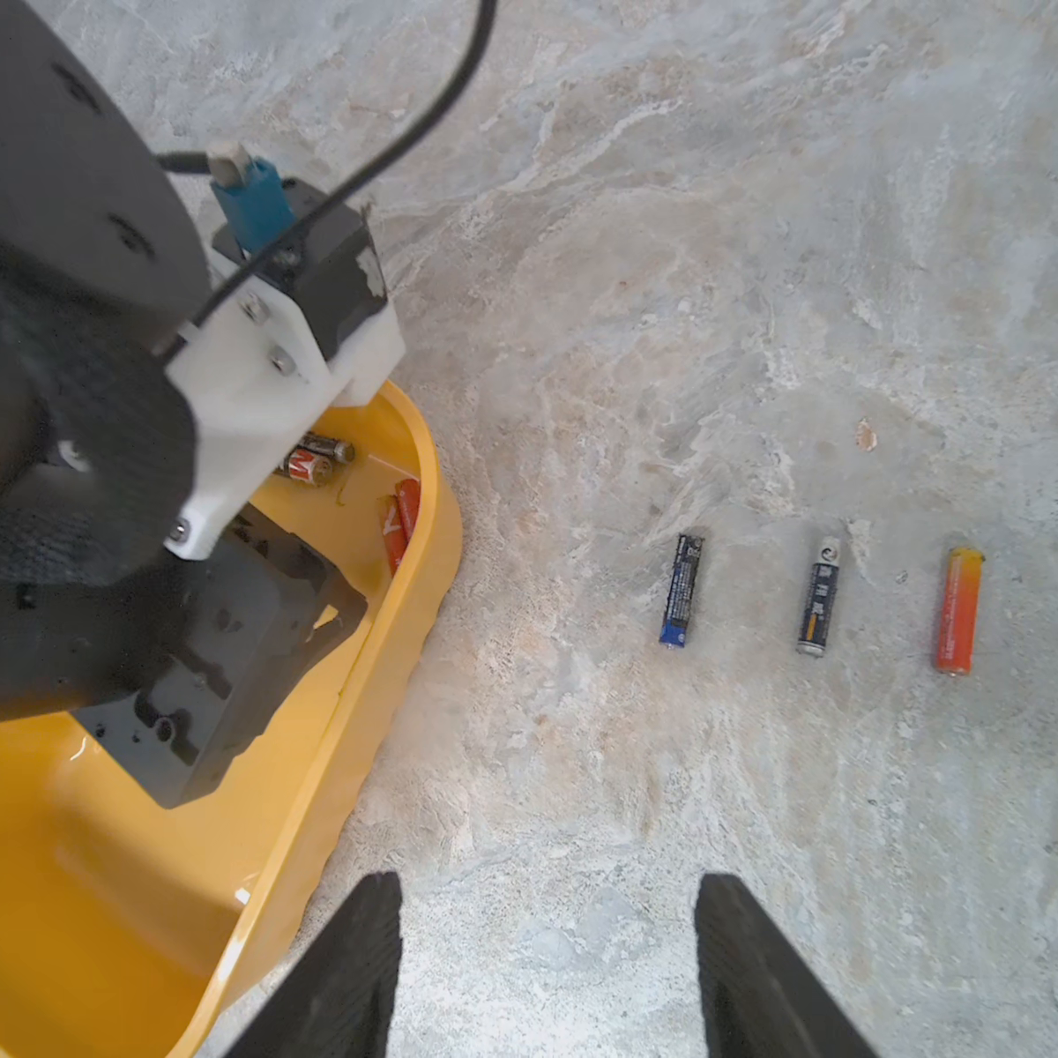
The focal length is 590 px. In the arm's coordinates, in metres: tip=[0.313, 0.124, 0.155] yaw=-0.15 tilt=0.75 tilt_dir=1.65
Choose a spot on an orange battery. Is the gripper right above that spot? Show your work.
Orange battery: at (957, 626)
Spot straight below the gripper: (626, 800)
Gap right in the picture ≈ 0.121 m
Gap up in the picture ≈ 0.060 m
Picture right, in the arm's axes = (cos(yaw), sin(yaw)) = (cos(-0.15), sin(-0.15)) = (0.989, -0.149)
Picture up, in the arm's axes = (-sin(yaw), cos(yaw)) = (0.149, 0.989)
Move = gap right * picture right + gap up * picture up = 0.121 * (0.989, -0.149) + 0.060 * (0.149, 0.989) = (0.129, 0.041) m
New position = tip + move = (0.313, 0.124) + (0.129, 0.041) = (0.442, 0.165) m
Distance to move = sqrt(0.129^2 + 0.041^2) = 0.135 m
Lined up (within 0.02 m)? 0.135 >= 0.02, so no
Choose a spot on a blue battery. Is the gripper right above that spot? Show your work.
Blue battery: at (674, 626)
Spot straight below the gripper: (626, 800)
Gap right in the picture ≈ 0.021 m
Gap up in the picture ≈ 0.062 m
Picture right, in the arm's axes = (cos(yaw), sin(yaw)) = (cos(-0.15), sin(-0.15)) = (0.989, -0.149)
Picture up, in the arm's axes = (-sin(yaw), cos(yaw)) = (0.149, 0.989)
Move = gap right * picture right + gap up * picture up = 0.021 * (0.989, -0.149) + 0.062 * (0.149, 0.989) = (0.030, 0.058) m
New position = tip + move = (0.313, 0.124) + (0.030, 0.058) = (0.343, 0.182) m
Distance to move = sqrt(0.030^2 + 0.058^2) = 0.065 m
Lined up (within 0.02 m)? 0.065 >= 0.02, so no
